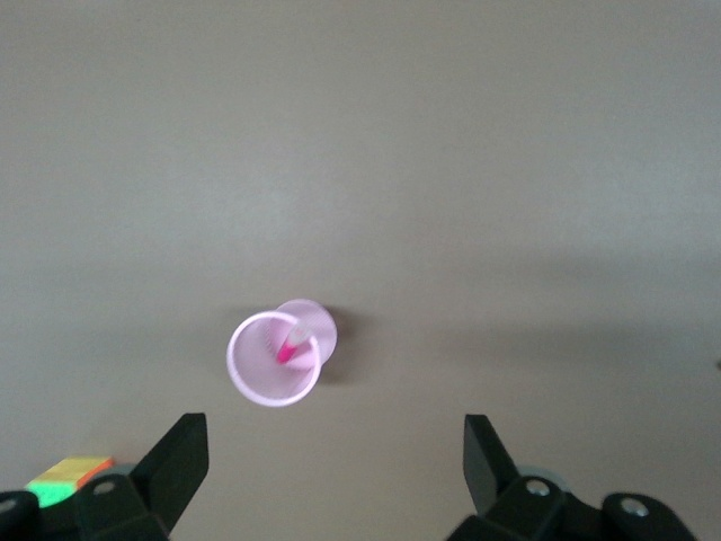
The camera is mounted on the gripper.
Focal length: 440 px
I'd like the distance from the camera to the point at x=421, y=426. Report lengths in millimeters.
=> 493
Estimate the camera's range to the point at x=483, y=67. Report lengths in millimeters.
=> 448
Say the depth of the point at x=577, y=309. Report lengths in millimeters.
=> 460
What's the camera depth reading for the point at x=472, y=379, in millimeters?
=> 481
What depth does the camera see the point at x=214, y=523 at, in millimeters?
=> 539
